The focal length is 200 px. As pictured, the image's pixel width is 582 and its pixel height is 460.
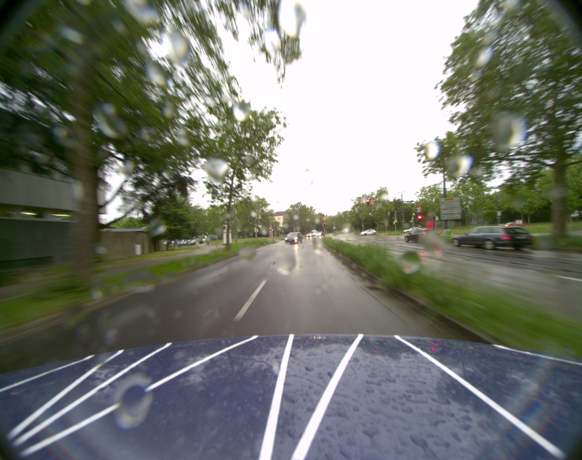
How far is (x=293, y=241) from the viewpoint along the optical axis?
91.4ft

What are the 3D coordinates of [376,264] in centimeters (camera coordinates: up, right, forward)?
(-117, 312, 758)

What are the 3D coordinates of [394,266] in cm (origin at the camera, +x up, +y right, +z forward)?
(-122, 371, 737)

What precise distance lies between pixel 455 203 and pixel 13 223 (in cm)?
3686

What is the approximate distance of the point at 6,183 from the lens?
35.7 feet

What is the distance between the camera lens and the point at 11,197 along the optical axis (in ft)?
36.2

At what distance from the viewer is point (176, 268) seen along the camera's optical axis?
9397 mm

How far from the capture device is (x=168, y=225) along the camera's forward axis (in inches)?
995

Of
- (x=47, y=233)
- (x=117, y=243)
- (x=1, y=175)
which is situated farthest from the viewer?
(x=117, y=243)

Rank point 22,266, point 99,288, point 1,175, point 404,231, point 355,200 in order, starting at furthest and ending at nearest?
1. point 355,200
2. point 404,231
3. point 22,266
4. point 1,175
5. point 99,288

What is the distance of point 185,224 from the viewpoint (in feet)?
90.8

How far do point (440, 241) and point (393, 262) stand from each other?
16147 millimetres

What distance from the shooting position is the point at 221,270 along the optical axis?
391 inches

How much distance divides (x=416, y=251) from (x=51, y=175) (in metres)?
25.4

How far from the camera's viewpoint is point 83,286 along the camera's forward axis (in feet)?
17.5

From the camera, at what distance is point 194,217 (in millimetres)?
34779

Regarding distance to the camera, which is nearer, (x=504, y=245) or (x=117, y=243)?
(x=504, y=245)

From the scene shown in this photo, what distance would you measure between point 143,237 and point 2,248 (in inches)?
485

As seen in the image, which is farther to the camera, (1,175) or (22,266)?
(22,266)

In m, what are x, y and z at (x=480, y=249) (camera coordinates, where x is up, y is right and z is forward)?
(-1.13, 12.33, 13.38)

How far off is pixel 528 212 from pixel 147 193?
65932mm

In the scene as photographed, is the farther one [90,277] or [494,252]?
[494,252]

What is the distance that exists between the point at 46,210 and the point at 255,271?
14.7 m
